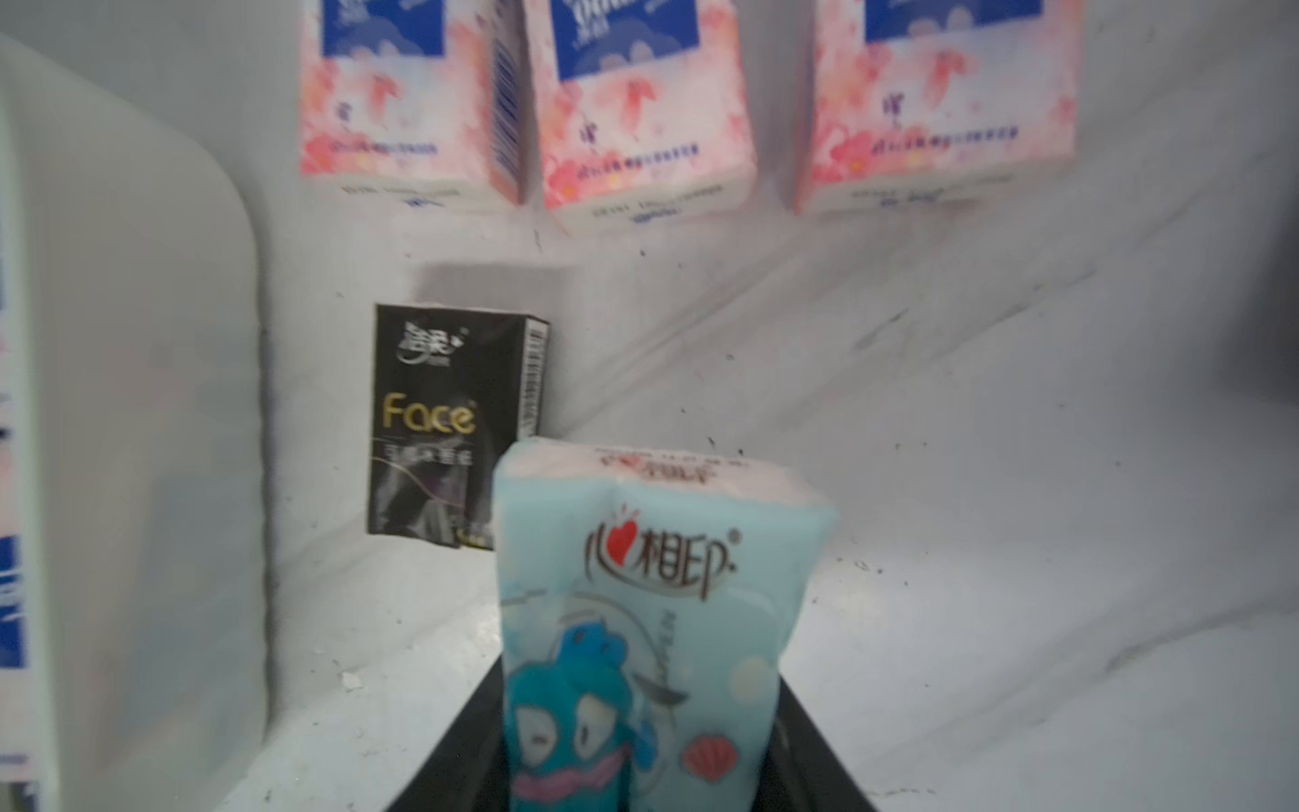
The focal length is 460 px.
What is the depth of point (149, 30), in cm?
15.4
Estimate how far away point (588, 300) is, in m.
0.140
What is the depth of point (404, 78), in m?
0.113
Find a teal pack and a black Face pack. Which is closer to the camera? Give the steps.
Teal pack: pixel (656, 551), depth ≈ 6.1 cm
Black Face pack: pixel (457, 362), depth ≈ 12.5 cm
Compare the depths: 6.1 < 12.5
Answer: teal pack
